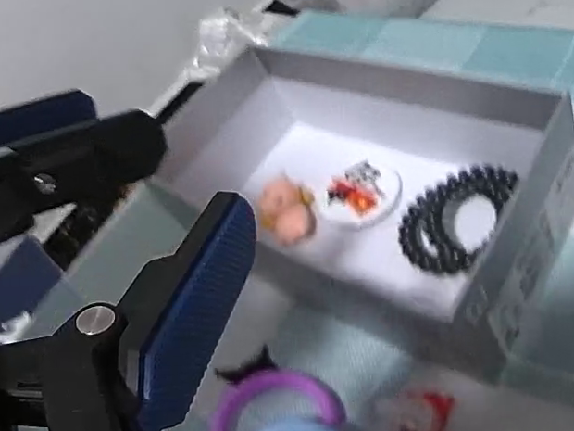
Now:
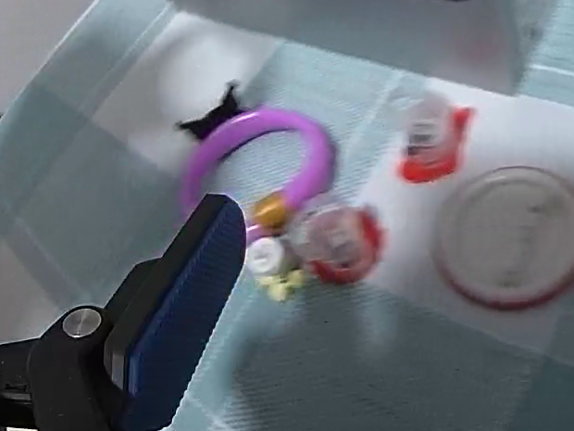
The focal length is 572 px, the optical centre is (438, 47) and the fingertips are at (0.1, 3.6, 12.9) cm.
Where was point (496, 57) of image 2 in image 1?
[479, 356]
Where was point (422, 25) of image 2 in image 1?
[417, 329]
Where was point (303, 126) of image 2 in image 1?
[316, 392]
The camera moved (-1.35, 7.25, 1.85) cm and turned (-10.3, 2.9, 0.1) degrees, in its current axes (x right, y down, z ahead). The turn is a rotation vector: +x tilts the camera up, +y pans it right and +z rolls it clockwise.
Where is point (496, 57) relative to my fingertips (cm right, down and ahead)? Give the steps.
In image 1: (479, 356)
Lens distortion: too large to triangulate
Depth by eye ≈ 16.8 cm
Right of the camera = (x - centre x) * depth / focal length = (496 - 438) * 16.8 / 572 = 1.7 cm
Down from the camera = (y - centre y) * depth / focal length = (57 - 47) * 16.8 / 572 = 0.3 cm
From the fingertips = (right, down, depth) - fingertips = (1.7, 0.3, 16.8) - (0.1, 3.6, 12.9) = (1.6, -3.3, 3.9) cm
If I closed now, would that point be between the fingertips? no
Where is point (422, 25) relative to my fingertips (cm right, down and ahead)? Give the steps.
In image 1: (417, 329)
Lens distortion: too large to triangulate
Depth by eye ≈ 17.3 cm
Right of the camera = (x - centre x) * depth / focal length = (422 - 438) * 17.3 / 572 = -0.5 cm
Down from the camera = (y - centre y) * depth / focal length = (25 - 47) * 17.3 / 572 = -0.7 cm
From the fingertips = (right, down, depth) - fingertips = (-0.5, -0.7, 17.3) - (0.1, 3.6, 12.9) = (-0.6, -4.3, 4.4) cm
If I closed now, would that point be between the fingertips? no
